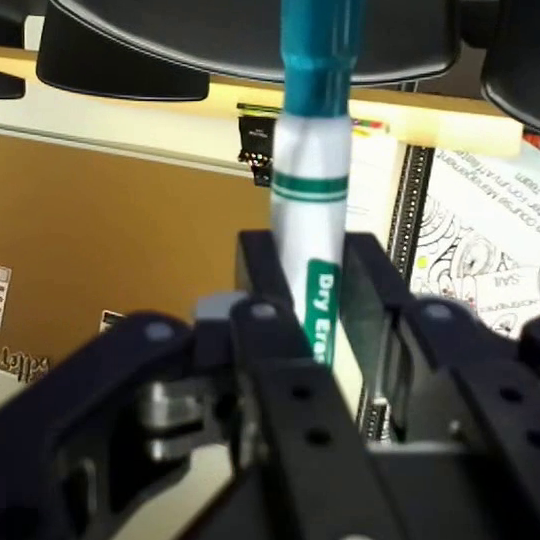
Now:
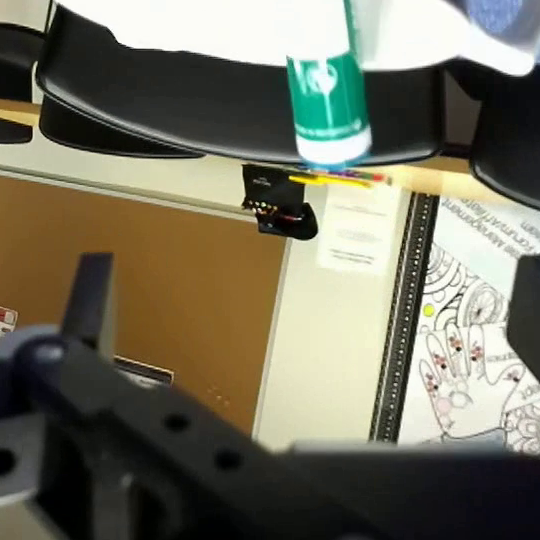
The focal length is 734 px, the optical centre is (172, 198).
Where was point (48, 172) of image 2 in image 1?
[40, 129]
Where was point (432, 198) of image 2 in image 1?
[427, 150]
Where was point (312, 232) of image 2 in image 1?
hidden
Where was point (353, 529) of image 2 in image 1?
on the gripper
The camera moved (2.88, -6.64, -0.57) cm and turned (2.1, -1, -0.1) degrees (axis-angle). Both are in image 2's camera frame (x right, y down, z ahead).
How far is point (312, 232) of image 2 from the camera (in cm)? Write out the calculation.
In image 1: hidden, so can't triangulate
Estimated depth ≈ 241.1 cm
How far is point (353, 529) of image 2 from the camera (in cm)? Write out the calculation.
In image 1: it moves with the camera, so can't triangulate
Estimated depth ≈ 7.2 cm
